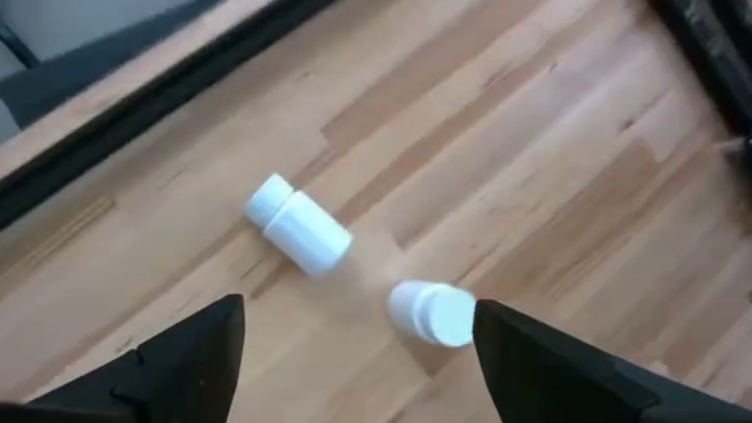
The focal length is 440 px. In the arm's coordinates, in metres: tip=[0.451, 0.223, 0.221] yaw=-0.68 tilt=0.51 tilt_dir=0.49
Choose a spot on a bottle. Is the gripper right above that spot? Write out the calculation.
Bottle: at (304, 230)
Spot straight below the gripper: (279, 308)
Error right in the picture ≈ 0.012 m
Error up in the picture ≈ 0.051 m
Picture right, in the arm's axes = (cos(yaw), sin(yaw)) = (cos(-0.68), sin(-0.68)) = (0.778, -0.629)
Picture up, in the arm's axes = (-sin(yaw), cos(yaw)) = (0.629, 0.778)
Move = error right × picture right + error up × picture up = 0.012 × (0.778, -0.629) + 0.051 × (0.629, 0.778) = (0.041, 0.032) m
New position = tip + move = (0.451, 0.223) + (0.041, 0.032) = (0.492, 0.255) m
Distance to move = √(0.041² + 0.032²) = 0.052 m
Lined up (within 0.02 m)? 0.052 ≥ 0.02, so no
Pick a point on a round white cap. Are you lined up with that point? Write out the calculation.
Round white cap: at (265, 203)
Spot straight below the gripper: (279, 308)
Error right in the picture ≈ -0.013 m
Error up in the picture ≈ 0.068 m
Picture right, in the arm's axes = (cos(yaw), sin(yaw)) = (cos(-0.68), sin(-0.68)) = (0.778, -0.629)
Picture up, in the arm's axes = (-sin(yaw), cos(yaw)) = (0.629, 0.778)
Move = error right × picture right + error up × picture up = -0.013 × (0.778, -0.629) + 0.068 × (0.629, 0.778) = (0.033, 0.061) m
New position = tip + move = (0.451, 0.223) + (0.033, 0.061) = (0.484, 0.284) m
Distance to move = √(0.033² + 0.061²) = 0.069 m
Lined up (within 0.02 m)? 0.069 ≥ 0.02, so no
